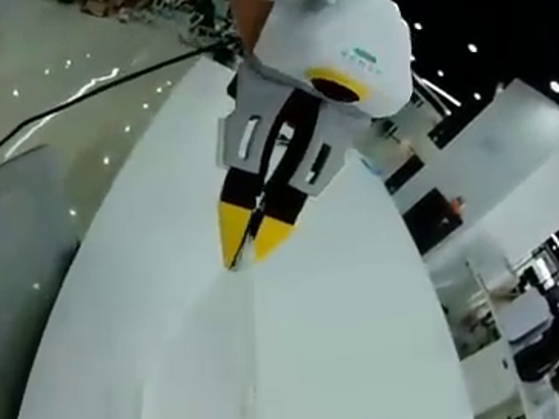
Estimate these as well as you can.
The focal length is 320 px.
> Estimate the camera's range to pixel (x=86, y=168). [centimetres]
around 184.2 centimetres
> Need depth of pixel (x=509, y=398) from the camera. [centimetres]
around 162.4 centimetres
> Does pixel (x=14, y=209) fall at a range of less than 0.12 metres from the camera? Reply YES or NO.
NO
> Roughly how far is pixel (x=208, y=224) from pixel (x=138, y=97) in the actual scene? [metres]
around 2.873 metres
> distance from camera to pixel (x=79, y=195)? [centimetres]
around 165.4 centimetres
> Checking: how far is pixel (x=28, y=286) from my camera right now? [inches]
around 11.5 inches
